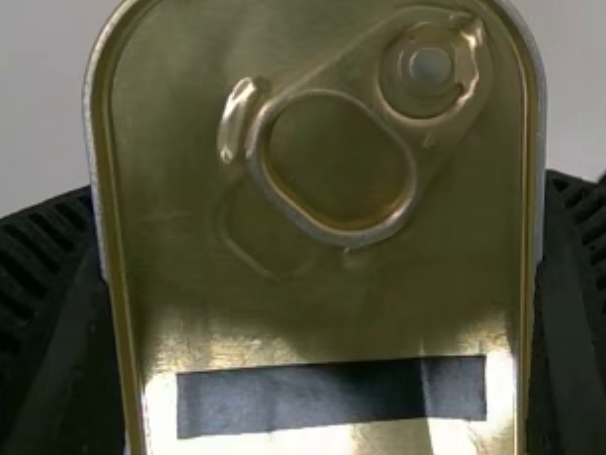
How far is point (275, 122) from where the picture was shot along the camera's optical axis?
0.094 meters

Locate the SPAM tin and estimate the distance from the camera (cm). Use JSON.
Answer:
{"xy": [322, 312], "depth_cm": 10.0}

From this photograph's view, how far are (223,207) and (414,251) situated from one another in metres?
0.024

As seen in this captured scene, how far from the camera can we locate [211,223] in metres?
0.098

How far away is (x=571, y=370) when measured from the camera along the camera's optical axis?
79 millimetres

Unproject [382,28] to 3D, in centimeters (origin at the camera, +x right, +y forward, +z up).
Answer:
(0.9, 9.1, 2.4)

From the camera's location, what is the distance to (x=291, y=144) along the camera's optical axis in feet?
0.311

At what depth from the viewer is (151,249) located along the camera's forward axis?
3.89 inches

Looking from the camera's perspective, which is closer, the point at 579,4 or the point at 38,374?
the point at 38,374

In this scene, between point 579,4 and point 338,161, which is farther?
point 579,4

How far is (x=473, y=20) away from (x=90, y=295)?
56 millimetres

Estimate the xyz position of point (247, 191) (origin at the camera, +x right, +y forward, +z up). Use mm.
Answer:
(-7, 97, 5)

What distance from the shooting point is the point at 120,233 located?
98 mm

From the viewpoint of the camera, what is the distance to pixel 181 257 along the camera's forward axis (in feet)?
0.325

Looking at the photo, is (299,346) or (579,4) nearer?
(299,346)

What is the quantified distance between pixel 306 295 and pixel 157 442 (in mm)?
27

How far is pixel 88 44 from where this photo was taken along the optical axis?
254 millimetres

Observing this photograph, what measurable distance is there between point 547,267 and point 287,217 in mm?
32
